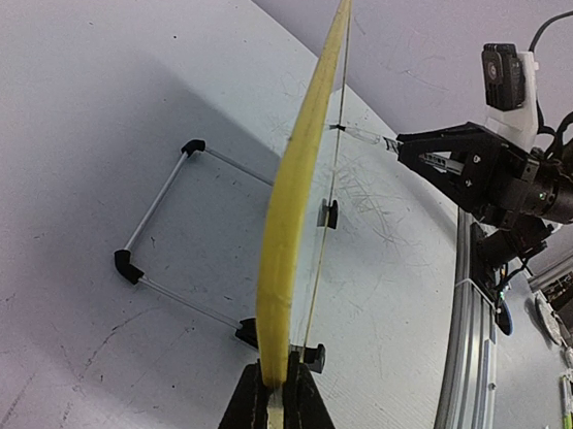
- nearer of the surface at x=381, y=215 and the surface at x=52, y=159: surface at x=52, y=159
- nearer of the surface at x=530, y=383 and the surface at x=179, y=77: surface at x=179, y=77
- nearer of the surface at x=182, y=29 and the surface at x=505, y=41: surface at x=182, y=29
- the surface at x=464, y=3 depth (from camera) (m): 0.561
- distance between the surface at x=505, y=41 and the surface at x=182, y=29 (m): 0.616
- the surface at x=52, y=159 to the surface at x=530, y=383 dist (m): 0.779
